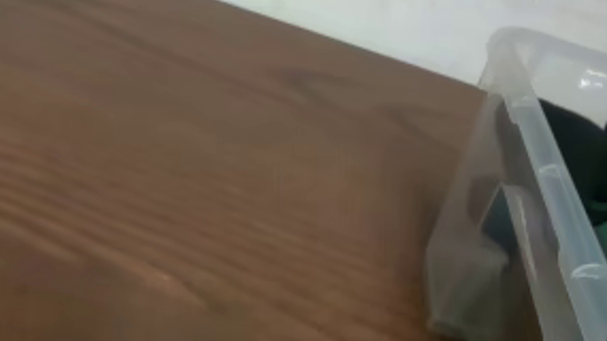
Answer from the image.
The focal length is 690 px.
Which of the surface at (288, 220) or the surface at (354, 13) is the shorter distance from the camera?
surface at (288, 220)
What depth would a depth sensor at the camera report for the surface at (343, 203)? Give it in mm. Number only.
426
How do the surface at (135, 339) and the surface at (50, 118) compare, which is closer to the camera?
surface at (135, 339)
